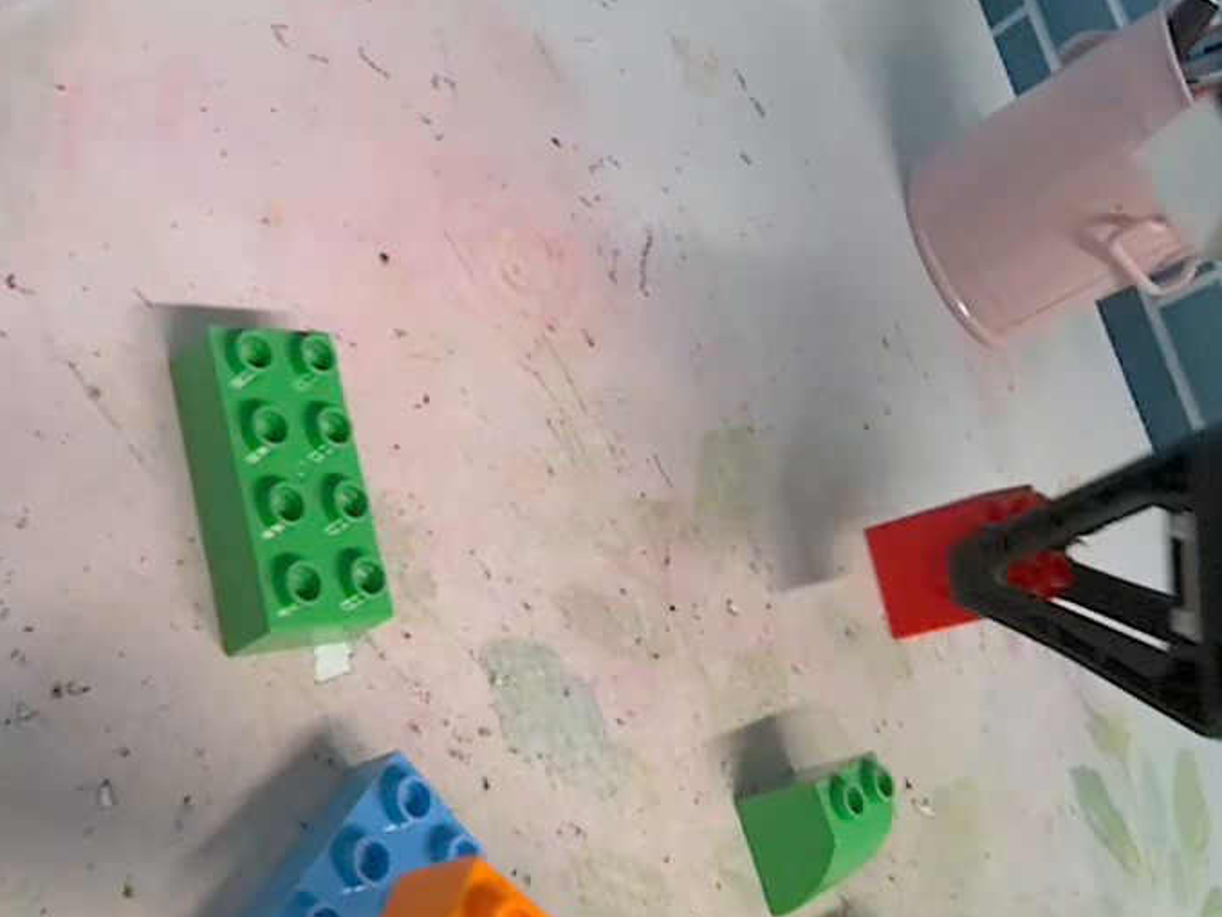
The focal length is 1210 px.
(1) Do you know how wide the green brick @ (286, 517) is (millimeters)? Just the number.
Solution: 35
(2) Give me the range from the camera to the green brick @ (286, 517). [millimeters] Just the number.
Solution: 248
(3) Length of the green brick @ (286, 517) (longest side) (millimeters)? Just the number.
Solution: 65
